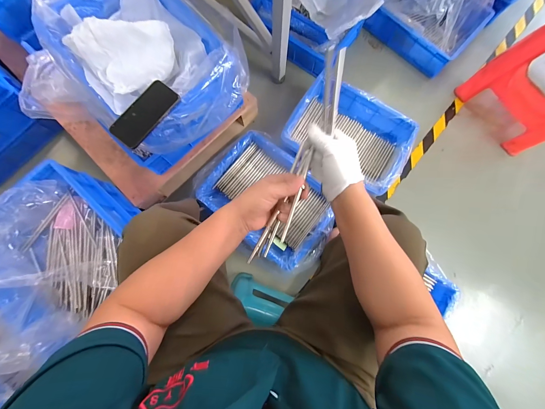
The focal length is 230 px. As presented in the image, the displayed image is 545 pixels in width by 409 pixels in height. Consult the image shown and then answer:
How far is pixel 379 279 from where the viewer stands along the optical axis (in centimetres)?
31.1

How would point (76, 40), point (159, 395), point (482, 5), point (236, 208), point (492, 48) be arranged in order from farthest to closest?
point (492, 48) > point (482, 5) > point (76, 40) > point (236, 208) > point (159, 395)

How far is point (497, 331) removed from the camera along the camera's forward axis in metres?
0.82

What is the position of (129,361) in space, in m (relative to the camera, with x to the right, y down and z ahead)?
(-0.152, 0.166, 0.243)

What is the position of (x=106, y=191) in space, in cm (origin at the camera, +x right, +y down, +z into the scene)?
(-50.4, -3.8, 70.0)

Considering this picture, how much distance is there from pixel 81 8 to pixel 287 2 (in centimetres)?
52.7

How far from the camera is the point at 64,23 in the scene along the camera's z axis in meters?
0.53

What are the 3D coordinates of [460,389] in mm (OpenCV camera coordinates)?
(170, 167, 208)

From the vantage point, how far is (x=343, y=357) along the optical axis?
376mm

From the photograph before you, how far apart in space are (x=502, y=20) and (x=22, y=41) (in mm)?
1936

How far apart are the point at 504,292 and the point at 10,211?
1.56 metres

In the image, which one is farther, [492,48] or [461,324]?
[492,48]

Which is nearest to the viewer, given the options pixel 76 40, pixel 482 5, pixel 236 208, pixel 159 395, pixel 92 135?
pixel 159 395

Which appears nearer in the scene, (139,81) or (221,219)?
(221,219)

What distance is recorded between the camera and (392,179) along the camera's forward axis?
0.79 metres

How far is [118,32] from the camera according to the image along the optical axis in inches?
20.04

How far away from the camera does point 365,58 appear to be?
39.64 inches

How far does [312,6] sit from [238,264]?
1019 mm

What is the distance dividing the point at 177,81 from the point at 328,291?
588 mm

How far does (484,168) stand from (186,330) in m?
1.26

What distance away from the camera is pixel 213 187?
80.6 centimetres

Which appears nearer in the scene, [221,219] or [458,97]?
[221,219]

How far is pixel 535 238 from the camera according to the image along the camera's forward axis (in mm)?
770
